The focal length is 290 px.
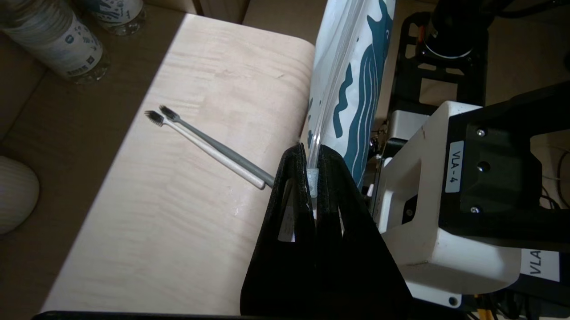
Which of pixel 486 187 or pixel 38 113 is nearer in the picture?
pixel 486 187

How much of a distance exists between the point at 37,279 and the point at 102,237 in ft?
0.252

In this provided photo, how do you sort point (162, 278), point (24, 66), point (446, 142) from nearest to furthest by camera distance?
1. point (446, 142)
2. point (162, 278)
3. point (24, 66)

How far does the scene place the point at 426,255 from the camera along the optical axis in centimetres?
21.2

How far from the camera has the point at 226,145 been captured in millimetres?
363

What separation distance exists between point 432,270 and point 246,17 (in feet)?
4.555

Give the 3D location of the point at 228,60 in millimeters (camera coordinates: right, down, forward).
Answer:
(-80, -144, 402)

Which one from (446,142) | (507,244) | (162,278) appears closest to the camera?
(507,244)

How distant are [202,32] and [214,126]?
153 millimetres

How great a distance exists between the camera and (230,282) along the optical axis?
316mm

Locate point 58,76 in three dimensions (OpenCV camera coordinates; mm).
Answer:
(-311, -119, 394)

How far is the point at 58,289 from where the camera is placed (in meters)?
0.311

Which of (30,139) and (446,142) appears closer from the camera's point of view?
(446,142)

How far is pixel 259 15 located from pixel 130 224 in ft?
4.173

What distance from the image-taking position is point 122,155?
0.359m

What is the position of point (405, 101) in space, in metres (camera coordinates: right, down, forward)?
(0.198, -0.104, 0.486)

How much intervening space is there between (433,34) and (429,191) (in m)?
0.357

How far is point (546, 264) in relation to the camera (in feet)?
1.222

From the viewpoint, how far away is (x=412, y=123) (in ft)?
1.533

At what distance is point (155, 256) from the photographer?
1.055 ft

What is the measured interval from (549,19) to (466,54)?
1312 millimetres

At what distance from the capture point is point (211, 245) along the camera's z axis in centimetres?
32.6

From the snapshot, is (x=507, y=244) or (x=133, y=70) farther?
(x=133, y=70)
